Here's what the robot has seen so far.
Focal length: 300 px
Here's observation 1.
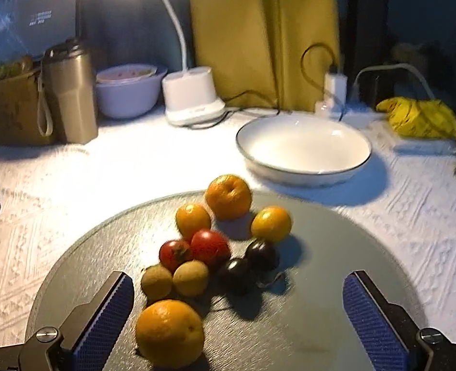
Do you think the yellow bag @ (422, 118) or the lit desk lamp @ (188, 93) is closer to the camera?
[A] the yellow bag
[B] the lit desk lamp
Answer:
[A]
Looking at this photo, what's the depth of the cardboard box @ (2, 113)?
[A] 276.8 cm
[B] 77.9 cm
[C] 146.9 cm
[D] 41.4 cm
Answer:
[D]
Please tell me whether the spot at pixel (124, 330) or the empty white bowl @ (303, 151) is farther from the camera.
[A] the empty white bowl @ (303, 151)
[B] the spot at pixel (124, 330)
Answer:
[A]
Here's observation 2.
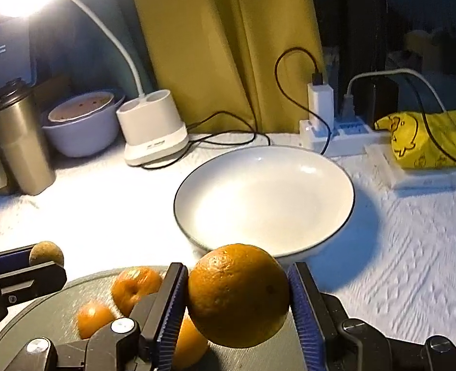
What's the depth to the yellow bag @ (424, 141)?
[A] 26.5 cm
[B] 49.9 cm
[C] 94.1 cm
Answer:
[A]
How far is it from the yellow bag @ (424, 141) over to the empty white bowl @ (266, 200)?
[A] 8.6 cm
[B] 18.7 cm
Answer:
[B]
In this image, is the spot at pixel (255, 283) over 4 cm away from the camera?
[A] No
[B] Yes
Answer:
[B]
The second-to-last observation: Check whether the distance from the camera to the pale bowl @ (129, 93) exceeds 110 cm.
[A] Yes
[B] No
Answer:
[B]
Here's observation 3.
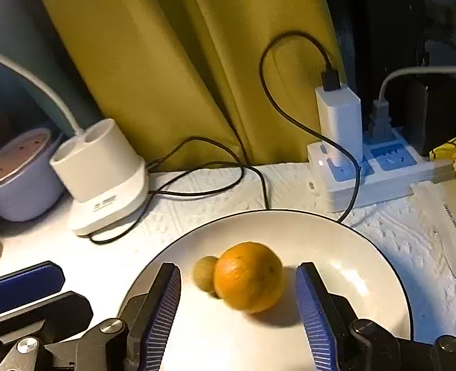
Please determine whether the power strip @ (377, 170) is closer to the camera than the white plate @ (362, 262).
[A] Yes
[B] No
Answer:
[B]
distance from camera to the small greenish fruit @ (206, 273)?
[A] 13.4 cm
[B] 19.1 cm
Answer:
[B]
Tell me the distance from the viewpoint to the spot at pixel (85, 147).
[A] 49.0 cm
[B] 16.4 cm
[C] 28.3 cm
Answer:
[C]
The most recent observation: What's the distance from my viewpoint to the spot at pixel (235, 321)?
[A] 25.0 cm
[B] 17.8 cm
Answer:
[B]
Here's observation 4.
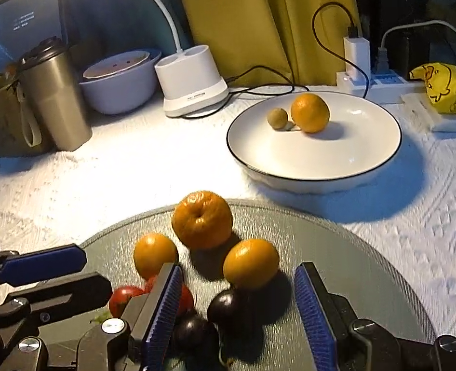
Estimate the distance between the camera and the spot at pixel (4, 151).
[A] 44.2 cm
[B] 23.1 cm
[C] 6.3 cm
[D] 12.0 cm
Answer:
[A]
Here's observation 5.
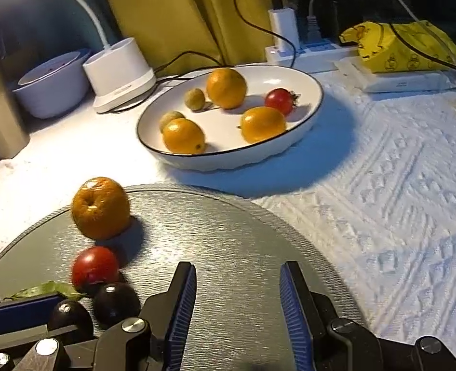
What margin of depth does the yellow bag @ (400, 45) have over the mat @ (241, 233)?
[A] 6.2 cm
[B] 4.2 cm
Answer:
[A]
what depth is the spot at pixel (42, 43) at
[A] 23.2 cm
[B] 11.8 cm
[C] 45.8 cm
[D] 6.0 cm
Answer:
[C]
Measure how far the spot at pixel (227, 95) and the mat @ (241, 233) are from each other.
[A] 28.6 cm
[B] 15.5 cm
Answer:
[B]
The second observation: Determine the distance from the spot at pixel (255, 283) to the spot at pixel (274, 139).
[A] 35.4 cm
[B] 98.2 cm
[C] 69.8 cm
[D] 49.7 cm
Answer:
[A]
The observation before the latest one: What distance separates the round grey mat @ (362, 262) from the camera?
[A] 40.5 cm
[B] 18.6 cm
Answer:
[B]
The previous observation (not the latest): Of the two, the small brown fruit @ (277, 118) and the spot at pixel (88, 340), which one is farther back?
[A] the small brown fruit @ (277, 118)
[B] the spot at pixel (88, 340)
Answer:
[A]
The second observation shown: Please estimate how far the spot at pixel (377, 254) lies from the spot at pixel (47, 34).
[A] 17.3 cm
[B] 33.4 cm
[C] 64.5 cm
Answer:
[C]
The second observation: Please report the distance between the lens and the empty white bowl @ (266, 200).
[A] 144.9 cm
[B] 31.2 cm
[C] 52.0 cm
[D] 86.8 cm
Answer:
[B]
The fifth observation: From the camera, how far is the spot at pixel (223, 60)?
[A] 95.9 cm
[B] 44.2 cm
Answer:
[B]
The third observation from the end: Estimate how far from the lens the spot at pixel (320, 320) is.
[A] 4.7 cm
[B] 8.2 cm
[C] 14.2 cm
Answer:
[B]
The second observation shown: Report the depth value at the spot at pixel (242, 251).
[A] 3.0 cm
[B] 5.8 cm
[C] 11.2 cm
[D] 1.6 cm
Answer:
[C]
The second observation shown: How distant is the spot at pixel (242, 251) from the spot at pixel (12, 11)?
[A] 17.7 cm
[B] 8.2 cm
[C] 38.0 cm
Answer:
[C]
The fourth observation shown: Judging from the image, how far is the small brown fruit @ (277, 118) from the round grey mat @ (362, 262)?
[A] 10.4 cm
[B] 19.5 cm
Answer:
[B]
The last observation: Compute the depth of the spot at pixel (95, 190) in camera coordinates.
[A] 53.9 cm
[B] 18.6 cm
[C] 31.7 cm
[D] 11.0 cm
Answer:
[B]
